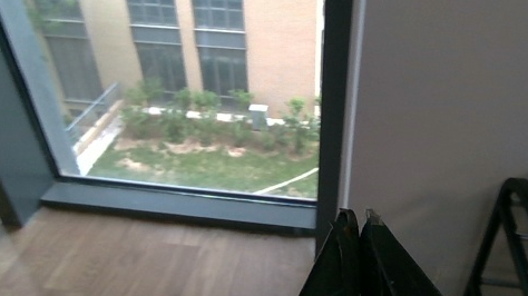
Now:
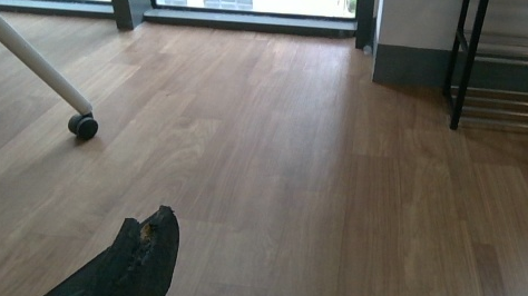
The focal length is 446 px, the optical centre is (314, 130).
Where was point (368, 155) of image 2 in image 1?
hidden
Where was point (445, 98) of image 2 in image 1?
hidden
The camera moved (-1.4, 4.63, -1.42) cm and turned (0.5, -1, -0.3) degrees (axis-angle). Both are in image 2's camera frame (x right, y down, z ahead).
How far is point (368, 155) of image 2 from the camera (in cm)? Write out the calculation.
Same point in image 1: hidden, so can't triangulate
Depth by eye ≈ 97.5 cm
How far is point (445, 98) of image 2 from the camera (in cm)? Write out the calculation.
Same point in image 1: hidden, so can't triangulate
Depth by eye ≈ 121.2 cm
